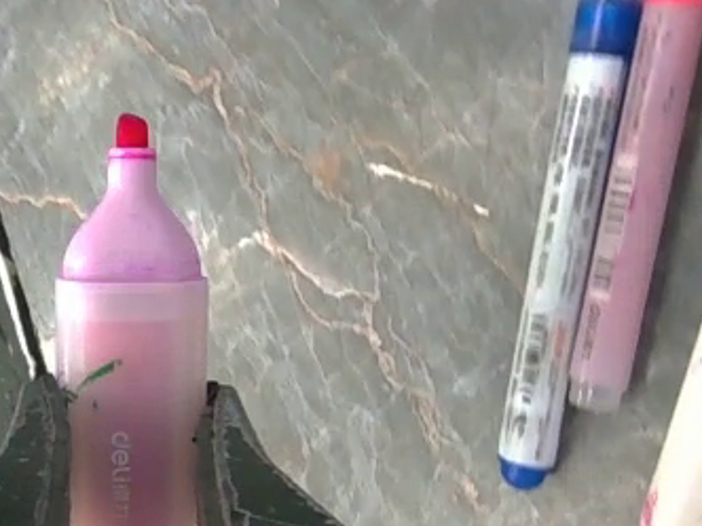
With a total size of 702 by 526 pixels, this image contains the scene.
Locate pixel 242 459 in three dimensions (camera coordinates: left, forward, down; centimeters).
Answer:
(1.3, 10.8, 2.3)

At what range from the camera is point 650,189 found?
0.193m

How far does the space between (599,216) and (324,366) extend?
0.081 meters

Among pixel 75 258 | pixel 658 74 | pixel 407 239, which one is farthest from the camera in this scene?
pixel 407 239

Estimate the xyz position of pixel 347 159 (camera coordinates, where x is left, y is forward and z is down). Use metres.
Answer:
(0.002, 0.239, -0.026)

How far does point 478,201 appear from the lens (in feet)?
0.725

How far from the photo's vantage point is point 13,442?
0.106 meters

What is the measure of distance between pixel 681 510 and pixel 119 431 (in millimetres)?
118

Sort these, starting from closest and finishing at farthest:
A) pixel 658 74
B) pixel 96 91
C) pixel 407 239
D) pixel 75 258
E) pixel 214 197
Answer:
pixel 75 258 → pixel 658 74 → pixel 407 239 → pixel 214 197 → pixel 96 91

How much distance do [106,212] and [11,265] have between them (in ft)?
0.692

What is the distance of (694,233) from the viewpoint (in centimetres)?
19.7

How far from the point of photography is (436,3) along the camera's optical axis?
22.4 cm

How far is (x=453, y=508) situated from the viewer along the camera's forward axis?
229 millimetres

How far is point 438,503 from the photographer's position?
0.231 metres

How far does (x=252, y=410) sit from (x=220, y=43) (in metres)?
0.105

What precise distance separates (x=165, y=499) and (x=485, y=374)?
112 mm

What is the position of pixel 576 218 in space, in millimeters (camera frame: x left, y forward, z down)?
(-44, 199, -9)

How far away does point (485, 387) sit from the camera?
0.223 m

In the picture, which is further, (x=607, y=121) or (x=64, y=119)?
(x=64, y=119)

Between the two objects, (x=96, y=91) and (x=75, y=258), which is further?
(x=96, y=91)

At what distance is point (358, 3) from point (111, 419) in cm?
14.5

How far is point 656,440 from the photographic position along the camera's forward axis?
0.665ft
